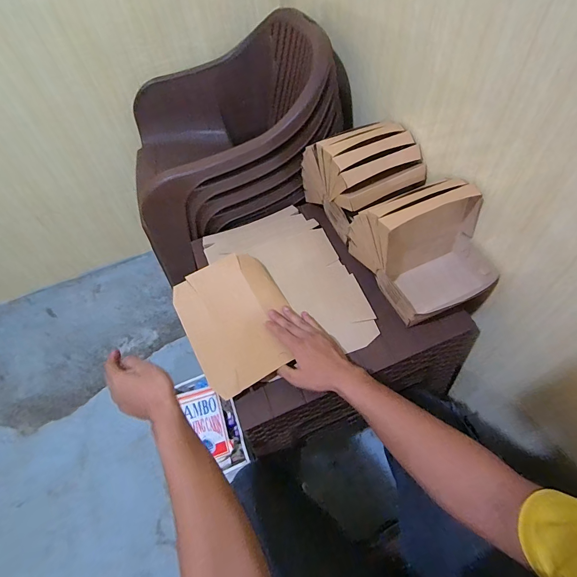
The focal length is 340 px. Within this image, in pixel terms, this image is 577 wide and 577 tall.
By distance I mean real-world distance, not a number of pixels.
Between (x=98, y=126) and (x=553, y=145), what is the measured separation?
51.61 inches

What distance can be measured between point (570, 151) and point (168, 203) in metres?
0.720

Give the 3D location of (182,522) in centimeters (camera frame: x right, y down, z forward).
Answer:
(-11.9, 26.3, 42.0)

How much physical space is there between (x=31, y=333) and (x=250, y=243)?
117.4 cm

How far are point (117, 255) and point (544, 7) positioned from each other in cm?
162.4

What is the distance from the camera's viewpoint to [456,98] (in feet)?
1.745

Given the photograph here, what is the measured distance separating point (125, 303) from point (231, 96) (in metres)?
0.941

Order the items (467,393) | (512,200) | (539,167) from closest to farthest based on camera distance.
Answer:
(539,167) < (512,200) < (467,393)

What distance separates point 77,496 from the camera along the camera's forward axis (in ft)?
3.549

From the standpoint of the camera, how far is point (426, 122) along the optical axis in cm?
61.3

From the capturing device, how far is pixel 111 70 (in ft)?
3.477

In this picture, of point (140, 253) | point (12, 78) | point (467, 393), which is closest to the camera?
point (467, 393)

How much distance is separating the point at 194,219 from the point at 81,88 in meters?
0.717

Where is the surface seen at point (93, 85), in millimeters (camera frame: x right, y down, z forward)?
(-626, -661, 1080)

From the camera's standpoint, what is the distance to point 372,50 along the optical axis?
0.681 m

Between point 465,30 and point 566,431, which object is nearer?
point 465,30

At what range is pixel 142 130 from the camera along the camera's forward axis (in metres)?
1.095

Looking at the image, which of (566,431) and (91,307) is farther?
(91,307)

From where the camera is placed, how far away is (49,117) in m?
1.109

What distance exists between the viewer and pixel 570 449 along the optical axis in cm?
57.7

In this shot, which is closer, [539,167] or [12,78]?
[539,167]

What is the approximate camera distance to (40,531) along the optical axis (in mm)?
1044

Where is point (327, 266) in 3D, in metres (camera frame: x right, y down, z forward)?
(0.083, -0.051, 0.711)
